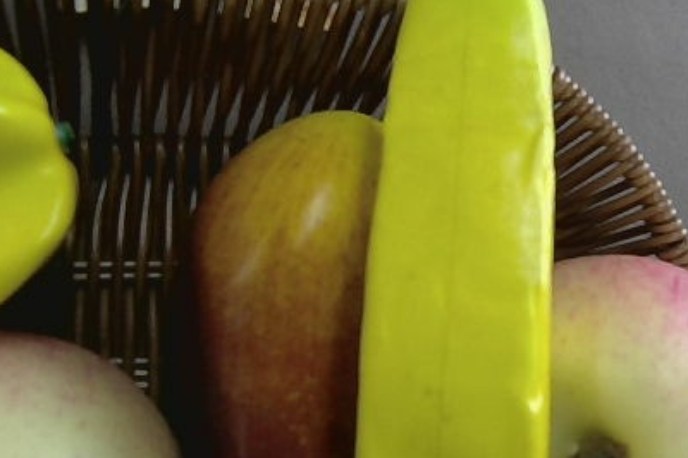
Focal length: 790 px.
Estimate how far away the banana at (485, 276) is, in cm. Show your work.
Physical size ≈ 3.2 cm
Edge pixels: (367, 274), (551, 278)
Size in pixels = √((551 - 367)² + (278 - 274)²) = 184 px
Depth = focal length × physical size / size in pixels = 790 × 3.2 / 184 = 13.7 cm
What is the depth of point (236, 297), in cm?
15.9
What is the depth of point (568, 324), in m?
0.165
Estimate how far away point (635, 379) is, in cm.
15.7
